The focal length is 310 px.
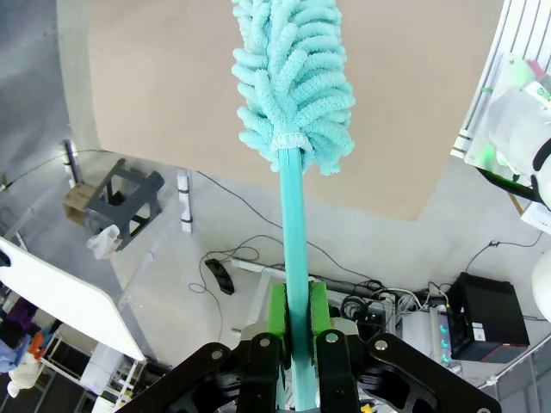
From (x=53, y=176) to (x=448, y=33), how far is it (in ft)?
8.85

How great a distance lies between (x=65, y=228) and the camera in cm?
250.1

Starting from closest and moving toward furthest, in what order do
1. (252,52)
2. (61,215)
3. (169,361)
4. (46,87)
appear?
(252,52) < (46,87) < (61,215) < (169,361)

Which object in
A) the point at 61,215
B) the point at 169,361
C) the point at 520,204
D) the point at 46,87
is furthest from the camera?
the point at 169,361

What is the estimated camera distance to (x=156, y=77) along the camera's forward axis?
1.417ft

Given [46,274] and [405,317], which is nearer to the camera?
[46,274]

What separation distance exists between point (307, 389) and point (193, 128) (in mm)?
442

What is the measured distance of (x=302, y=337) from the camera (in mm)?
126

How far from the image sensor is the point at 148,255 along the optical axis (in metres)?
1.49

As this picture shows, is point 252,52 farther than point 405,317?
No

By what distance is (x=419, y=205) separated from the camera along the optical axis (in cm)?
48.7

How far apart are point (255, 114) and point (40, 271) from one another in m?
1.44

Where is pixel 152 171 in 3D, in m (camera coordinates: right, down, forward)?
(-0.741, -0.233, 1.729)

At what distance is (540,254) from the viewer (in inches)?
56.56

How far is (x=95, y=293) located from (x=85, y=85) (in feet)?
4.09

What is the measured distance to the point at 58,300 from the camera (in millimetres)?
1238

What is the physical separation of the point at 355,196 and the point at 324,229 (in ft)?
3.92

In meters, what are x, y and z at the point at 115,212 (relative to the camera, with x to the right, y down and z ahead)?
(-0.845, 0.008, 1.470)

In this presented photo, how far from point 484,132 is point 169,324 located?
3330 millimetres

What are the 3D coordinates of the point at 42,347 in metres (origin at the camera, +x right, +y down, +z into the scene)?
(-4.739, 2.723, 4.545)

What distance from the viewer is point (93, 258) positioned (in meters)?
2.68

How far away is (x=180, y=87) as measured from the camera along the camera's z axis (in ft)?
1.44

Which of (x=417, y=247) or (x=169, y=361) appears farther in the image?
(x=169, y=361)
